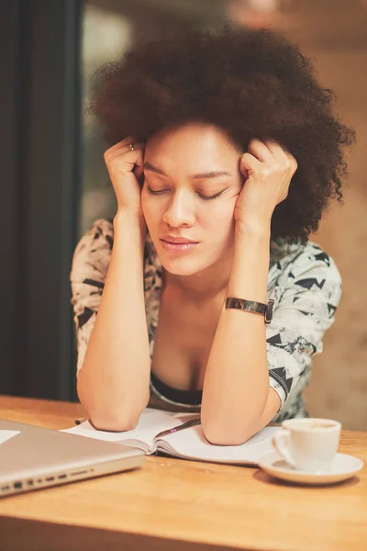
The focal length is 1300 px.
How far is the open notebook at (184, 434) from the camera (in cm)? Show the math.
Edge pixels: (75, 422), (272, 446)
True span across the view ~ 23.0 cm
Apparent span = sqrt((272 - 75)**2 + (446 - 422)**2) = 198 px
Depth = focal length * true span / apparent span = 1300 * 23.0 / 198 = 151.0 cm
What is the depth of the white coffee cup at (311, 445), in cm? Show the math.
Edge pixels: (272, 442), (339, 442)
True span across the view ~ 6.8 cm
Apparent span = 339 - 272 = 67 px
Depth = focal length * true span / apparent span = 1300 * 6.8 / 67 = 131.9 cm
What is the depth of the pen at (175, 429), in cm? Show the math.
Edge pixels: (155, 437), (200, 419)
True span across the view ~ 5.8 cm
Apparent span = sqrt((200 - 155)**2 + (437 - 419)**2) = 48 px
Depth = focal length * true span / apparent span = 1300 * 5.8 / 48 = 157.1 cm
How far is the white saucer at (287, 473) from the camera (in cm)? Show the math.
Edge pixels: (258, 466), (362, 467)
True span across the view ~ 10.7 cm
Apparent span = sqrt((362 - 258)**2 + (467 - 466)**2) = 104 px
Depth = focal length * true span / apparent span = 1300 * 10.7 / 104 = 133.7 cm
